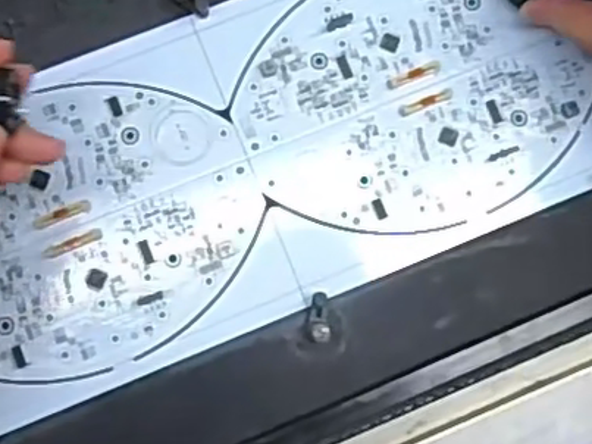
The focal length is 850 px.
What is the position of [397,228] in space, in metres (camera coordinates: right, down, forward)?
(0.042, 0.002, 0.362)

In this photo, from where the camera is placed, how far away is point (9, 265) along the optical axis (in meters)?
0.349

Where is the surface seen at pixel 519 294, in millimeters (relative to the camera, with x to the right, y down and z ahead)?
(93, 30, 363)

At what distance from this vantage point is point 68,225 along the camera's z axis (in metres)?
0.350

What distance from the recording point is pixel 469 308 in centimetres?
36.3

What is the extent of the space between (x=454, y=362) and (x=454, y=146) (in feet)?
0.296

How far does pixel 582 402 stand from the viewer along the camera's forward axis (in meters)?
0.350

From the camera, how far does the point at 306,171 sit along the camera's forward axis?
0.361 m

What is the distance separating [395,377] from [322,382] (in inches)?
1.20

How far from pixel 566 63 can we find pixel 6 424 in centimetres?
27.9

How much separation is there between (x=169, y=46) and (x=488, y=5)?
0.140m

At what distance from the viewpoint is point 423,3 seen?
1.213 ft

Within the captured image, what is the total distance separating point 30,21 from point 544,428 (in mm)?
270

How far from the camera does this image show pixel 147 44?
1.182 ft

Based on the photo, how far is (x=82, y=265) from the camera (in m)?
0.350

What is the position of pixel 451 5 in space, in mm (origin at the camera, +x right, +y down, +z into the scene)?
(68, -95, 370)

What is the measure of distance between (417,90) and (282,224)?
82mm

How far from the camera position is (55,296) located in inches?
13.77
